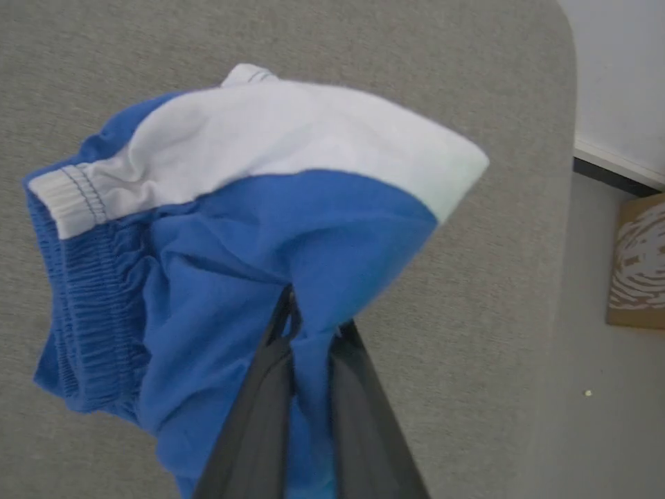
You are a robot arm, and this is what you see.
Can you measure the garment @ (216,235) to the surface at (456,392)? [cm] 16
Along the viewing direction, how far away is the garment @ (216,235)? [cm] 11
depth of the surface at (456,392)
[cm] 20
